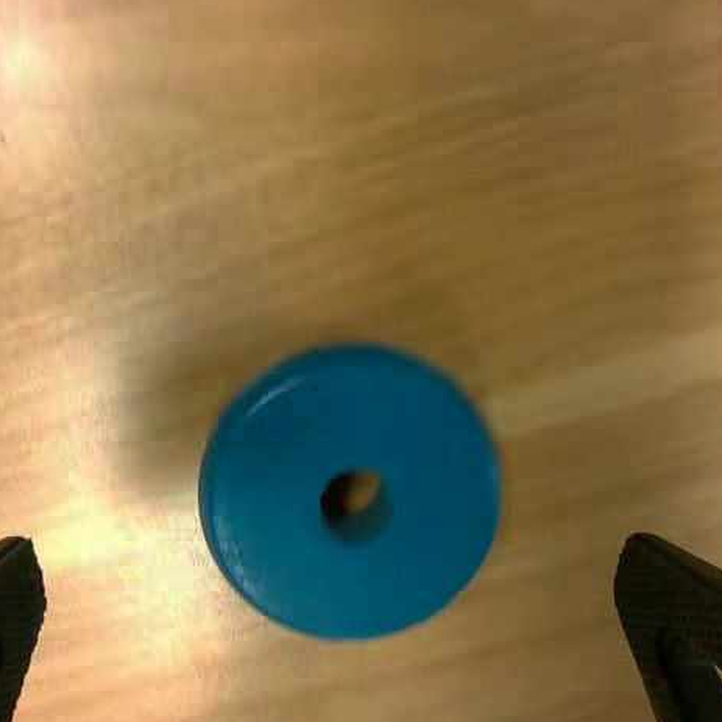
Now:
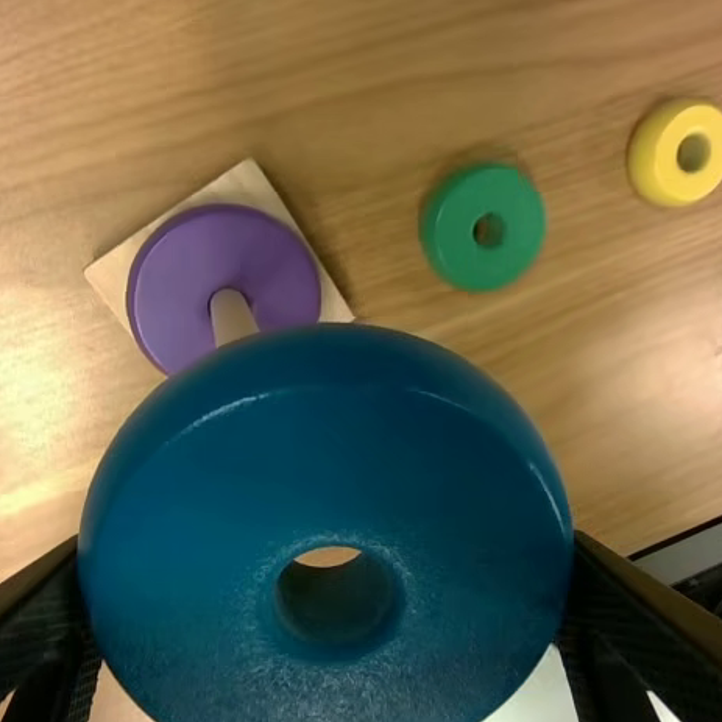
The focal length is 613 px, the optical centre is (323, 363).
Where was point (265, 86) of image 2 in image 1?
out of view
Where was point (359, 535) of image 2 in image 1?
moved
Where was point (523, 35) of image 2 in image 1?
out of view
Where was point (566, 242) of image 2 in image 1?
out of view
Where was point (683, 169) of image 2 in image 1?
out of view
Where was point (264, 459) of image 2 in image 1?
moved
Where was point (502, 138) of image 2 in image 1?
out of view
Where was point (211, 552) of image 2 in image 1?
moved
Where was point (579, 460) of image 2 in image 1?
out of view
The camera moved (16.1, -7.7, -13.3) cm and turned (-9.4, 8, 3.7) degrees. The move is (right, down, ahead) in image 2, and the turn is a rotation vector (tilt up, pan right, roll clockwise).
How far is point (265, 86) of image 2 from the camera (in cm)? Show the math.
In image 1: out of view, so can't triangulate
Estimated depth: about 25.6 cm
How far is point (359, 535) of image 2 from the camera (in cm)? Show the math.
In image 1: it moved, so can't triangulate
Estimated depth: about 7.5 cm
